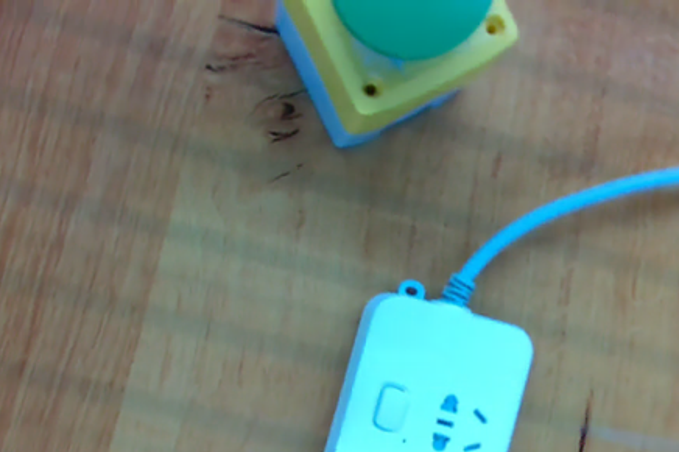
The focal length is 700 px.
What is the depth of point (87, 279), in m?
0.32
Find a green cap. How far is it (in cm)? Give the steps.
Pixel: (413, 30)
Edges: (349, 30), (475, 30)
Apparent size = 475 - 349 = 126 px
Actual size ≈ 4.5 cm
Distance from the camera = focal length * actual size / apparent size = 700 * 4.5 / 126 = 25.0 cm
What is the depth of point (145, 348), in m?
0.32
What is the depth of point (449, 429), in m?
0.30
